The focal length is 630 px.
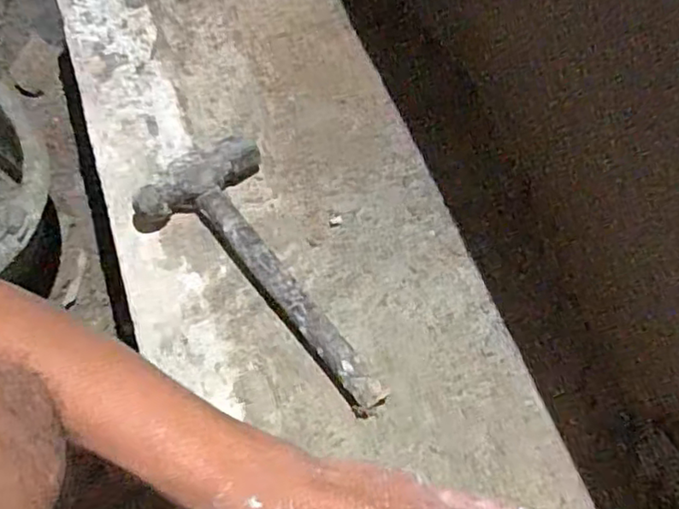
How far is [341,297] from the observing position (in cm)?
44.2

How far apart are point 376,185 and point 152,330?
195 millimetres

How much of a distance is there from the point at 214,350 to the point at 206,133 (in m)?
0.176

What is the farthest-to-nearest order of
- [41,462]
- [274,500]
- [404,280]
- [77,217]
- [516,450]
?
[77,217], [404,280], [516,450], [274,500], [41,462]

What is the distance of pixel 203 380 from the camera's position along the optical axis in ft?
1.365

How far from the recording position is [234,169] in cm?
46.2

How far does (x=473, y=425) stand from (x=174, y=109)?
0.328m

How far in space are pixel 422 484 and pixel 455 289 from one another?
0.140m

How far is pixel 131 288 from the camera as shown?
1.455 feet

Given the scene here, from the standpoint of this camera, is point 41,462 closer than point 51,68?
Yes

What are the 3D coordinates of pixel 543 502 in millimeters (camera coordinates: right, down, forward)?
(128, 155, 393)

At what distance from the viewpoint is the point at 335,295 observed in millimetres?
442

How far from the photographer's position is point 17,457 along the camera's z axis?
0.241 metres

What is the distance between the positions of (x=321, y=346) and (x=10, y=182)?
487 millimetres

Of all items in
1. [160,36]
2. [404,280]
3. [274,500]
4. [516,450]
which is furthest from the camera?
[160,36]

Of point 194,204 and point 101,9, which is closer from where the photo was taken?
point 194,204

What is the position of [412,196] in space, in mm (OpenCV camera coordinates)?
(55, -44, 476)

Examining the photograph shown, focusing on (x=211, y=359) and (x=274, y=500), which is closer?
(x=274, y=500)

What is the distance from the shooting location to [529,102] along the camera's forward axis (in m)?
0.435

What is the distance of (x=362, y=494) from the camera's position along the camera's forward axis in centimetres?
35.2

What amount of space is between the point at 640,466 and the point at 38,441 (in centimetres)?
33.8

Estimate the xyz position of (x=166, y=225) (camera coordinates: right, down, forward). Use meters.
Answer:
(-0.127, -0.022, 0.458)

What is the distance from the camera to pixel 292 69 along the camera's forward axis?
1.709 ft
